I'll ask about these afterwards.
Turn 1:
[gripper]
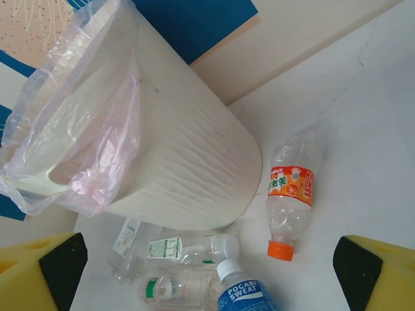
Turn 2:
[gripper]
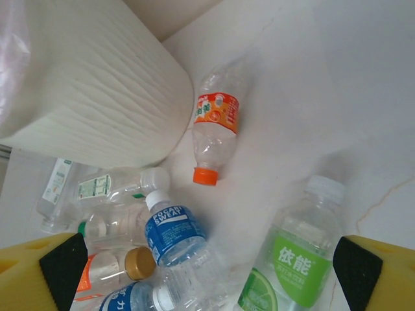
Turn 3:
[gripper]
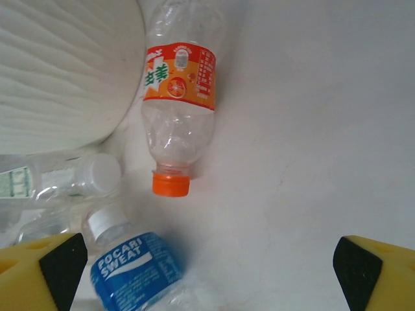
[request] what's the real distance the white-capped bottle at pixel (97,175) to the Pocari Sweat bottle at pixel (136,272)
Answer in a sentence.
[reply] I get 0.097 m.
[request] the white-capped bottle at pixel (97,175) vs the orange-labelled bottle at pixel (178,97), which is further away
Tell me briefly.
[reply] The white-capped bottle, I'd say.
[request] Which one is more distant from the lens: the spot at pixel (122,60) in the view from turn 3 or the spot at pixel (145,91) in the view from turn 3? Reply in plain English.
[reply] Probably the spot at pixel (122,60) in the view from turn 3.
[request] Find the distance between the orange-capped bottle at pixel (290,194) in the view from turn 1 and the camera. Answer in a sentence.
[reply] The camera is 0.305 m from the orange-capped bottle at pixel (290,194) in the view from turn 1.
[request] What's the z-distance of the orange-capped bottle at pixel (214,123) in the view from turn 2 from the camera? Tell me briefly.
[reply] 0.305 m.
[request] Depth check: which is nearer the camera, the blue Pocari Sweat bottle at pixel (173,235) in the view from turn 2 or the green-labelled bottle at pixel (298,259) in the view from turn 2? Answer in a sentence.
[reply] That's the green-labelled bottle.
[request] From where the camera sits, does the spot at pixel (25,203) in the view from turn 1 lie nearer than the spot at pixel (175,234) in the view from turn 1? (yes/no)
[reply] Yes
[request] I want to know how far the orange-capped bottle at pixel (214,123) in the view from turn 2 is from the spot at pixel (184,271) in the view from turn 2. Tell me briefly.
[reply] Looks like 0.172 m.
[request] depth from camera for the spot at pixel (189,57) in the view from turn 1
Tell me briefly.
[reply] Depth: 0.473 m.
